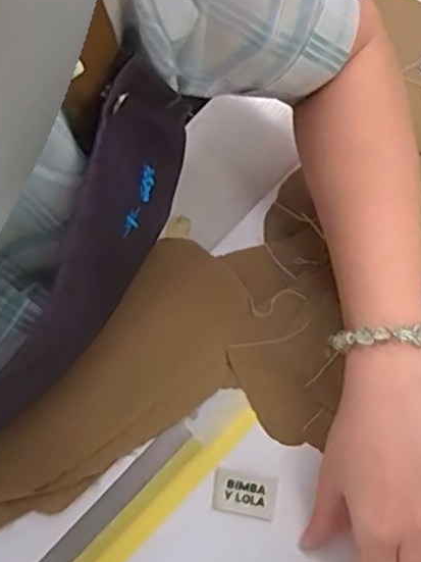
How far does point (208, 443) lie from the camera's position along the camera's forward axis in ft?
1.369

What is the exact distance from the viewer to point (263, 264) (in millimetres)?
436

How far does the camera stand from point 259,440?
0.415 meters

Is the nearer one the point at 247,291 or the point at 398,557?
the point at 398,557

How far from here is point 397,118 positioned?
375 mm

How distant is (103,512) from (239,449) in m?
0.098

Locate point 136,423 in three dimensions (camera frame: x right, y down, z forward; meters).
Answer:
(-0.048, 0.094, 0.425)

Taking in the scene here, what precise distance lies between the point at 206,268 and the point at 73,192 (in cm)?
17.1

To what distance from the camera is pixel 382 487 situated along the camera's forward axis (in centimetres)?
33.8

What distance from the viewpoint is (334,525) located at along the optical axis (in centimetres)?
36.9

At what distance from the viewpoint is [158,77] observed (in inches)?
11.64

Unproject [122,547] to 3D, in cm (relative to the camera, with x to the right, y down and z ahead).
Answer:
(-5.7, 17.4, 41.7)

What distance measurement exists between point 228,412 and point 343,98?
0.666ft

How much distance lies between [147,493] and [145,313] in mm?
121

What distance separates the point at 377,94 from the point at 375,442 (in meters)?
0.192

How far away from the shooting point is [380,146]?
365mm

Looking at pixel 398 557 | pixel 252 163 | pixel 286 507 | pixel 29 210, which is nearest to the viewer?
pixel 29 210

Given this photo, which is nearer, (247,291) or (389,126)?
(389,126)

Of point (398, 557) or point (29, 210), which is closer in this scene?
point (29, 210)

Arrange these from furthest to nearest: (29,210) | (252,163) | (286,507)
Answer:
(252,163) > (286,507) > (29,210)

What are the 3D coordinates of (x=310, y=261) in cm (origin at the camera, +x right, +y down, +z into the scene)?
(6.6, -1.2, 43.1)

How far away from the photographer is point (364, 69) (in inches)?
14.52

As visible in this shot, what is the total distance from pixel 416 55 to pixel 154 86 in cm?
25.1
